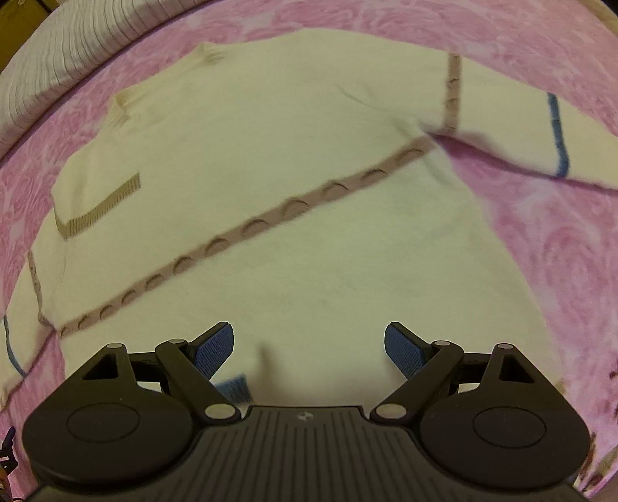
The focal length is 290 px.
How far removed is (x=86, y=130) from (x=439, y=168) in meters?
0.48

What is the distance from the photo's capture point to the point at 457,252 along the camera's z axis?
0.20 m

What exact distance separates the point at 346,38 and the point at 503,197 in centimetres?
25.8

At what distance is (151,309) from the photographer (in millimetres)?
224

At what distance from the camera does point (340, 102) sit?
245mm

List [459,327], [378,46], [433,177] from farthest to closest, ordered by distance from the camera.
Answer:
1. [378,46]
2. [433,177]
3. [459,327]

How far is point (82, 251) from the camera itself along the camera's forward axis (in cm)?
25.7

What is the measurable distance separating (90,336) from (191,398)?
26.4cm

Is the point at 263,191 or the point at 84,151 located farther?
the point at 84,151

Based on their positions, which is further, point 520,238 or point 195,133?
point 195,133

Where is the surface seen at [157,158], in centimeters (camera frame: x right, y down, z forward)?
(-16.4, -11.4, 26.4)

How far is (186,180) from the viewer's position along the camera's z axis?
0.25 meters

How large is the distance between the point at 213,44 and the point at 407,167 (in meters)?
0.32

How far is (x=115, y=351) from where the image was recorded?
0.08 metres

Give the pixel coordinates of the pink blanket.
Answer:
(560, 251)

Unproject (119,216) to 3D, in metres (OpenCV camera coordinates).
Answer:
(-0.203, -0.051, 0.256)

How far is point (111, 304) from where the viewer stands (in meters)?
0.23

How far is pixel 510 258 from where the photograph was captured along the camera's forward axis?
18.9 centimetres
